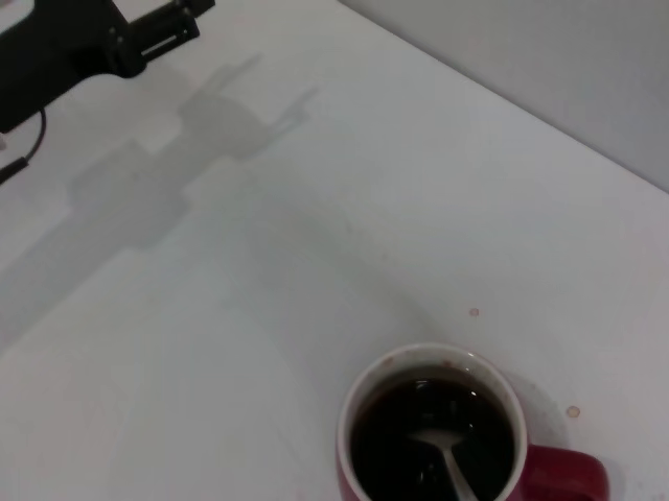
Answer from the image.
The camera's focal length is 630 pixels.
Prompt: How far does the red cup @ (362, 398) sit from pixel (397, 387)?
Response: 2.0 cm.

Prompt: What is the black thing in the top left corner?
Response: A robot gripper

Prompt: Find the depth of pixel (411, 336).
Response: 37.3 cm.

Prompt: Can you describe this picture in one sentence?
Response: A red mug with a white inside, holding a dark liquid and a spoon, sits on a white surface, with a black robot gripper and its shadow at the upper left.

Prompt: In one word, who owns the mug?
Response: Unknown

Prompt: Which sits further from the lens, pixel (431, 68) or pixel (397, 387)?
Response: Pixel (431, 68).

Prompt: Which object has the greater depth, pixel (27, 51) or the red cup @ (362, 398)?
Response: Pixel (27, 51).

